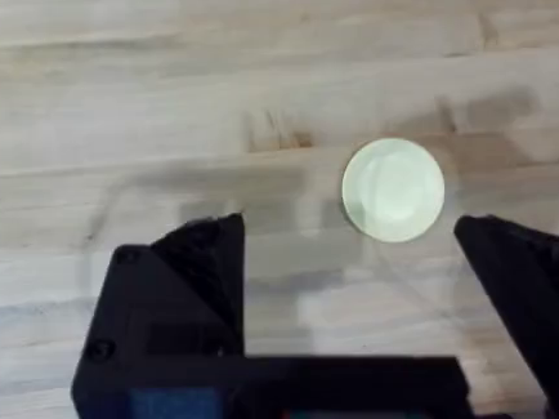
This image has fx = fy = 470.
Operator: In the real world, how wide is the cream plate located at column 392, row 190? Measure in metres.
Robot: 0.117 metres
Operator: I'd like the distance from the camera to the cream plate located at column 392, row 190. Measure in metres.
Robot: 0.522 metres
